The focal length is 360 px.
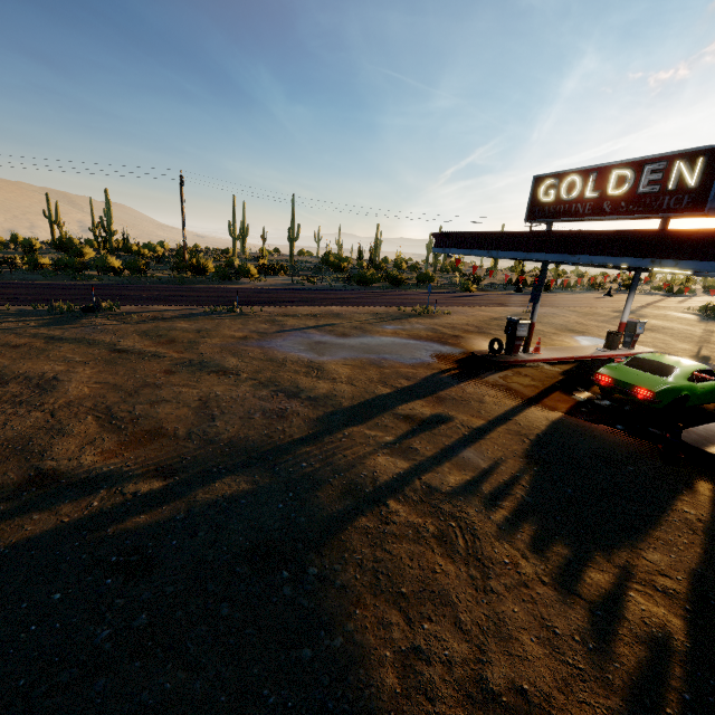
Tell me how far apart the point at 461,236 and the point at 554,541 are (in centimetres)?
1067

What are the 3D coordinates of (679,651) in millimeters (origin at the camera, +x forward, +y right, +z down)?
(3879, 3497, 3194)

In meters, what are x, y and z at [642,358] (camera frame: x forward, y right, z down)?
(11.04, 8.81, 0.02)

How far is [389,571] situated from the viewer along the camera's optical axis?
466 centimetres

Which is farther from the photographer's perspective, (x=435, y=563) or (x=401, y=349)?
(x=401, y=349)

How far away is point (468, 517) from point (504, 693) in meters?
2.37

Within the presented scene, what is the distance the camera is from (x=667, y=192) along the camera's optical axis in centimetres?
917

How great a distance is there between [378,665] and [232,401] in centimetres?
669

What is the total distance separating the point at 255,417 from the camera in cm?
830

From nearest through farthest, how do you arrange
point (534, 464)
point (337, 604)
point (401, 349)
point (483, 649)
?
point (483, 649), point (337, 604), point (534, 464), point (401, 349)

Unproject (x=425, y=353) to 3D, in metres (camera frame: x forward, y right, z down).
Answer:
(14.73, 2.79, -0.16)

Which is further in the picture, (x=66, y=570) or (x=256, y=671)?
(x=66, y=570)

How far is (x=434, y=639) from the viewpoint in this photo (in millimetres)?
3885

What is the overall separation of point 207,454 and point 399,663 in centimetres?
480

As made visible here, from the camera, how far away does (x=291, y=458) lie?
6.86 m

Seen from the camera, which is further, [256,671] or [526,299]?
[526,299]

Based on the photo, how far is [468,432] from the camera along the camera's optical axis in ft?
27.4

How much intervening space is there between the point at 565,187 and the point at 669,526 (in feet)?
33.8

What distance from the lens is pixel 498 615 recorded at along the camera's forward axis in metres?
4.18

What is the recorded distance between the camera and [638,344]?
2047 centimetres

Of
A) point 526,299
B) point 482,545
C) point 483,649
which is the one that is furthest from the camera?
point 526,299

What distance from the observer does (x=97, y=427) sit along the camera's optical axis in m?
7.52

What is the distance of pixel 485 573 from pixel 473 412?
202 inches
